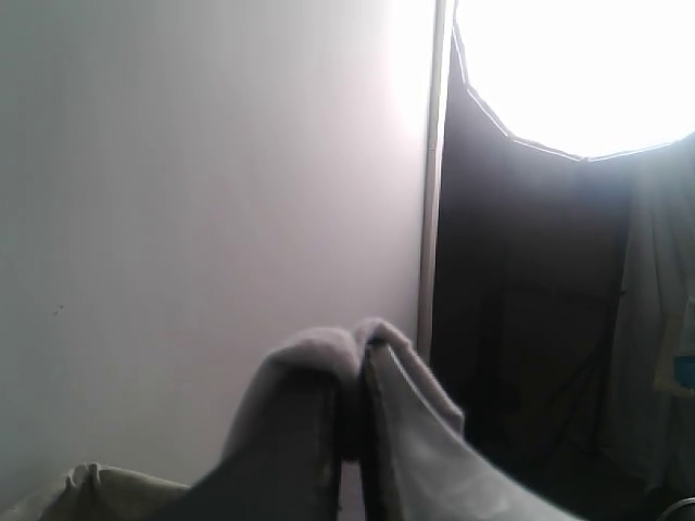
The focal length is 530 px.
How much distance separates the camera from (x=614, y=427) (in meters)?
2.39

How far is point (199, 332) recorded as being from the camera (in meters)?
0.82

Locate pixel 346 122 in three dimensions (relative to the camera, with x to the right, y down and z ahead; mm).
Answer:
(3, -241, 1125)

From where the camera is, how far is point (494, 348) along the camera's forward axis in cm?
273.9

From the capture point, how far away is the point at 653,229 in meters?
2.15

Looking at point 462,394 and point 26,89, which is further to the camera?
point 462,394

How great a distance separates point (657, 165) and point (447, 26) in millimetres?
1179

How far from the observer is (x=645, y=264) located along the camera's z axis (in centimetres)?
218.6

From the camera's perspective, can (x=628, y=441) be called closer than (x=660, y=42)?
No

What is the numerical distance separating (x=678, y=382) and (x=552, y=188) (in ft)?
3.12

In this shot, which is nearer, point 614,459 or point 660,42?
point 660,42

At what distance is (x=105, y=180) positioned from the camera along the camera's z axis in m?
0.65

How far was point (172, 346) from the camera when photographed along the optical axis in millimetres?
773

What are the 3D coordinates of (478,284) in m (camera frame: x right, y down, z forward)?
(0.652, 0.238, 2.626)

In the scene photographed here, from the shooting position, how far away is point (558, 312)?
249.2 cm

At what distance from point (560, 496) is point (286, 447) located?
2.67 m

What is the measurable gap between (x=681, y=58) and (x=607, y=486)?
1797mm

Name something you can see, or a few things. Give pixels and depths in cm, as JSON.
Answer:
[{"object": "lamp panel", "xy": [576, 64], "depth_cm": 152.2}, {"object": "wall", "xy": [196, 164], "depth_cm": 76.8}]
